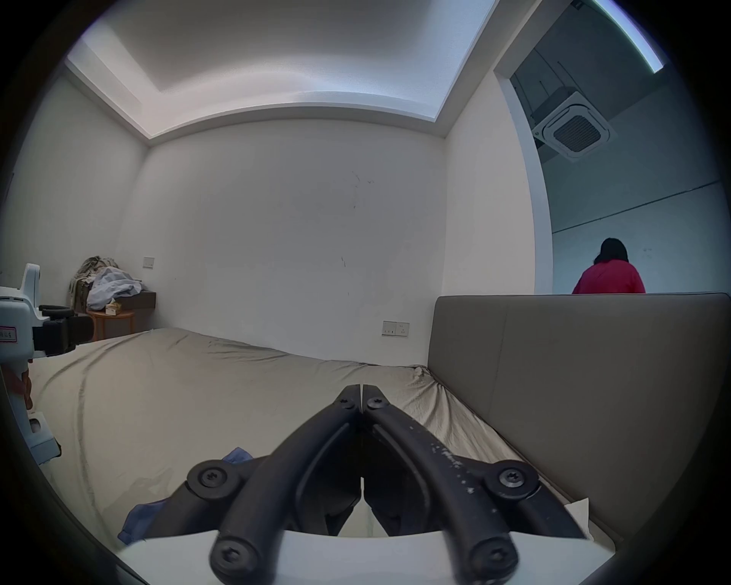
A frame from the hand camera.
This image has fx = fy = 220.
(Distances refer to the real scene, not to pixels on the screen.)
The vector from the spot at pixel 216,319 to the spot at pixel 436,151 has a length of 2.13m.
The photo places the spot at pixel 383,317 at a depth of 1.40m.
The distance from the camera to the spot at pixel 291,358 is 1.25m.
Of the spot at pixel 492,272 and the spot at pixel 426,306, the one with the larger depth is the spot at pixel 426,306.
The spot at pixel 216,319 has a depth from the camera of 1.31m.
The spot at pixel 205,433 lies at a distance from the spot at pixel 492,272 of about 1.22m.
